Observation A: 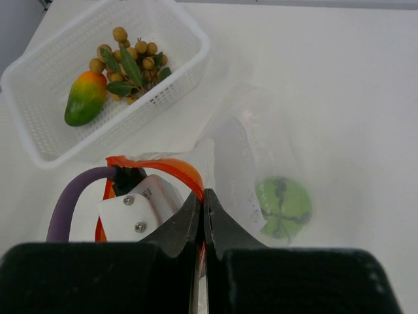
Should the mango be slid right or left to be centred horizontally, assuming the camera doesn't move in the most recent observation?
right
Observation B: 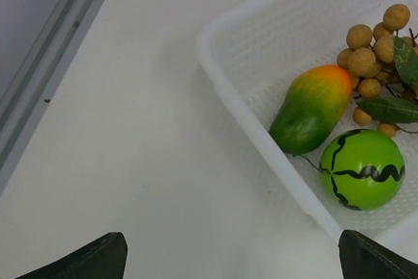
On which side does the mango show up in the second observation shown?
right
